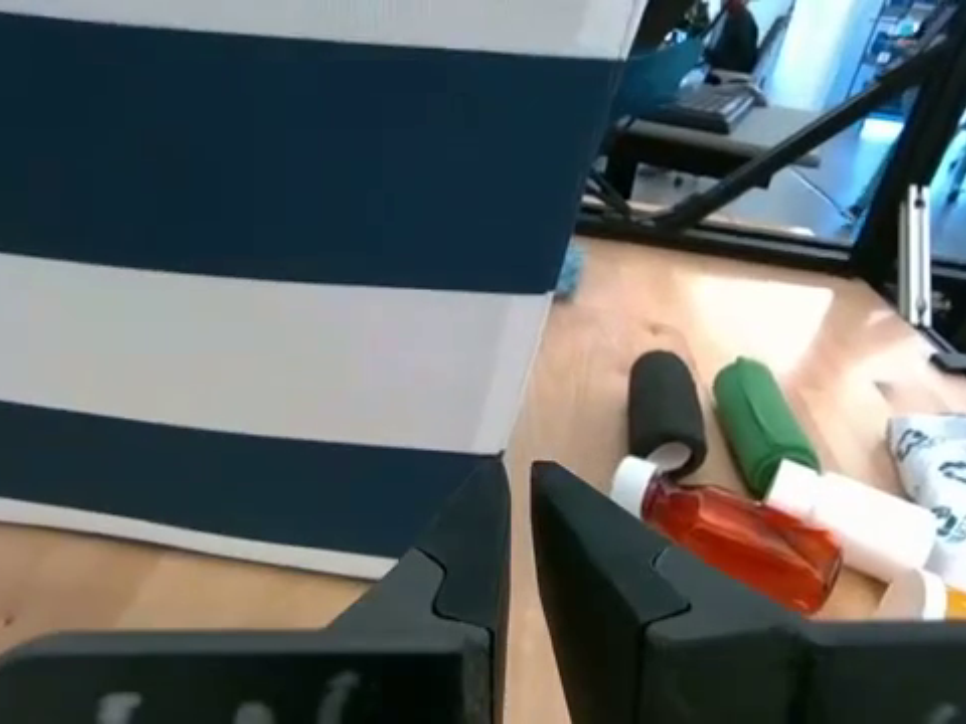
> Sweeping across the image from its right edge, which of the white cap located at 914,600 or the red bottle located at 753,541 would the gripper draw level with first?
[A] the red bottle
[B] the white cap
[B] the white cap
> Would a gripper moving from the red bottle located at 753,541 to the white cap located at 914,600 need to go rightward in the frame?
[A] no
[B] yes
[B] yes
